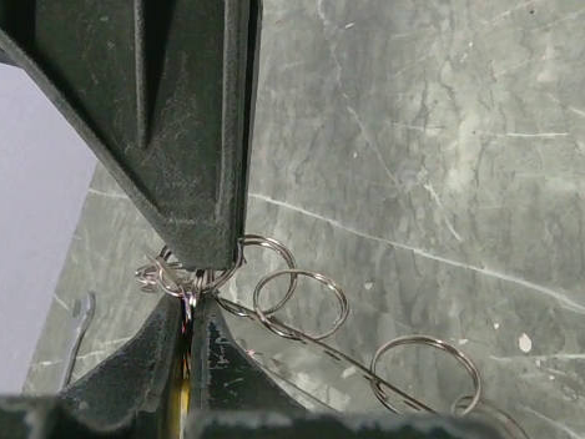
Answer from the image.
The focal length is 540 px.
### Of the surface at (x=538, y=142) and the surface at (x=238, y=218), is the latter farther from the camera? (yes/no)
No.

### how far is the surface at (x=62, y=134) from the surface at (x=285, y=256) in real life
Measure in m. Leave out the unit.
0.462

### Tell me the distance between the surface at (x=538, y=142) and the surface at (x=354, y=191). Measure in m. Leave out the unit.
0.113

